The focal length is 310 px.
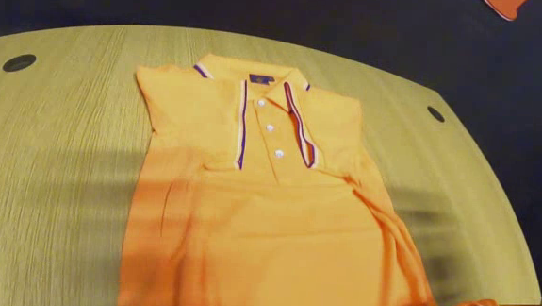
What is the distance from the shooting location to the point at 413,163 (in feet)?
1.506

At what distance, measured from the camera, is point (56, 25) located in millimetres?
434

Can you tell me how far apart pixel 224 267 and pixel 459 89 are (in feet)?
2.955

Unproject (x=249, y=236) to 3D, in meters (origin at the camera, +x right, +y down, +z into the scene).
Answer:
(-0.019, 0.086, 0.265)

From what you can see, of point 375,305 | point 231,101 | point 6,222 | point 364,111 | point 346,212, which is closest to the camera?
point 6,222

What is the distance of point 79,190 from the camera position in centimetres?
24.1

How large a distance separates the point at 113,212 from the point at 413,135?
50.9 cm

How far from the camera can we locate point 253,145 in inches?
13.91

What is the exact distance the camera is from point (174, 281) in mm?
211

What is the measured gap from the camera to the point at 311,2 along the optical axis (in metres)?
0.528

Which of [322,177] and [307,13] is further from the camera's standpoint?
[307,13]

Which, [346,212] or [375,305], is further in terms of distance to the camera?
[346,212]

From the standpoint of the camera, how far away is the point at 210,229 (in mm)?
257

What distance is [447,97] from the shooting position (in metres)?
0.818

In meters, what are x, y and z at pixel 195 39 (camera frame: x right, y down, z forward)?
(-0.128, -0.247, 0.518)

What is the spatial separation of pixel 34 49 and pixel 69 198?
1.222ft

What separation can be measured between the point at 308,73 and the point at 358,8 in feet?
0.691
